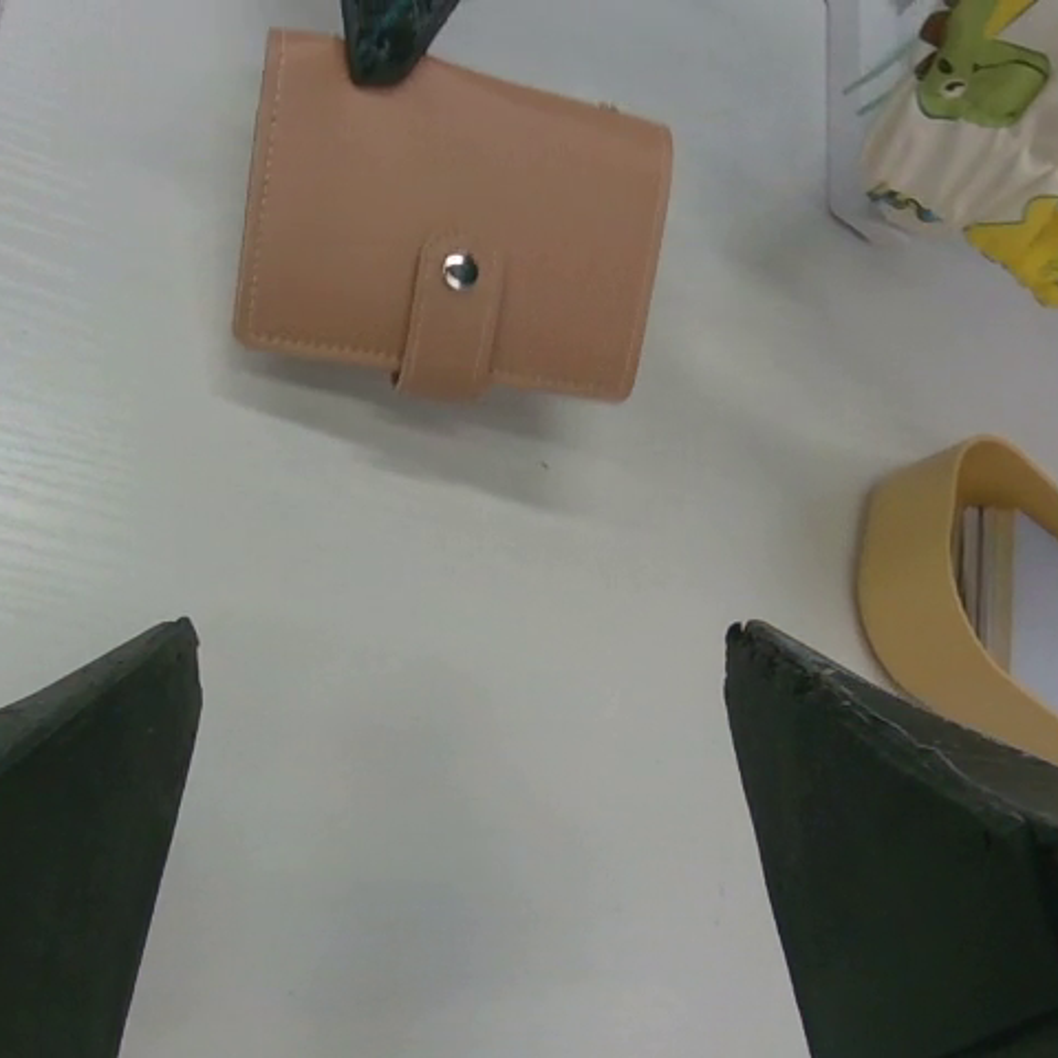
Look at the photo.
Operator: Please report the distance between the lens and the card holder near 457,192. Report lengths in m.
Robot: Roughly 0.232 metres.
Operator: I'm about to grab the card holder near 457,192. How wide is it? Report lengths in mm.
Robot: Roughly 103 millimetres.
